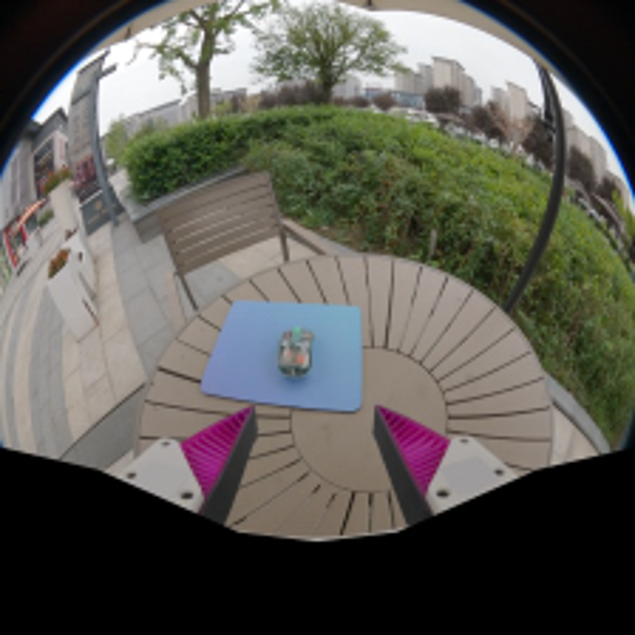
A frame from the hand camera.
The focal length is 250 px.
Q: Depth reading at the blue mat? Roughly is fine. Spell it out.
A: four hundred three millimetres
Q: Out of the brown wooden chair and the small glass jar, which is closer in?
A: the small glass jar
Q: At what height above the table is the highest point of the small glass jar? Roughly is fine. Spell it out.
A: thirty-six millimetres
